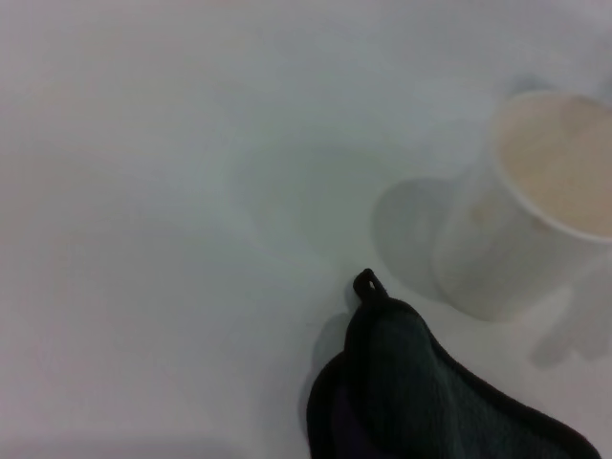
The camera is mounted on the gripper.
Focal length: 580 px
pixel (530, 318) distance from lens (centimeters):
26.5
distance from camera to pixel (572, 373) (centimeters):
25.4
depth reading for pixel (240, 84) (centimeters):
31.3
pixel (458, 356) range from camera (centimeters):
24.8
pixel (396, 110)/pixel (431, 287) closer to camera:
pixel (431, 287)
